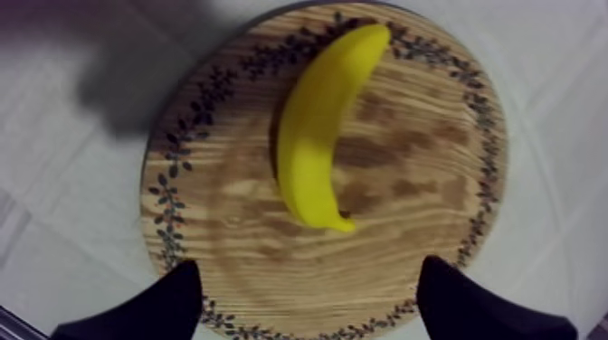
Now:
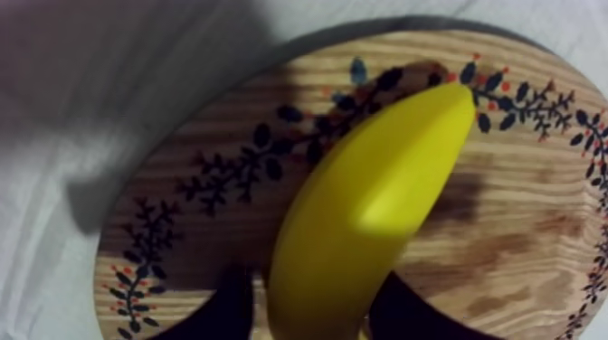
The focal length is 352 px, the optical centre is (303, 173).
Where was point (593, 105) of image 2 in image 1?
[463, 55]
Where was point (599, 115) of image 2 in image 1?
[468, 62]
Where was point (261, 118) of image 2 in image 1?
[291, 31]
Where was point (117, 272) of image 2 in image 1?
[179, 119]
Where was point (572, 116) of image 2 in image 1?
[450, 59]
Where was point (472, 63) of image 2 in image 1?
[391, 22]
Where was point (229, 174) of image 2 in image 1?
[269, 58]
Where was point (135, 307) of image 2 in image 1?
[181, 151]
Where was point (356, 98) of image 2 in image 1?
[335, 29]
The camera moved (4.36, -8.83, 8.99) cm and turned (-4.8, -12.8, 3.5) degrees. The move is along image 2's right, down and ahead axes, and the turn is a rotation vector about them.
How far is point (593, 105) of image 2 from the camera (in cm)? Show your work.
Match in image 1: (463, 55)
Lens distortion: too large to triangulate
Depth by eye ≈ 10.7 cm
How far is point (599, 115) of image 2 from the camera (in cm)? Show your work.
Match in image 1: (468, 62)
Lens distortion: too large to triangulate
Depth by eye ≈ 11.0 cm
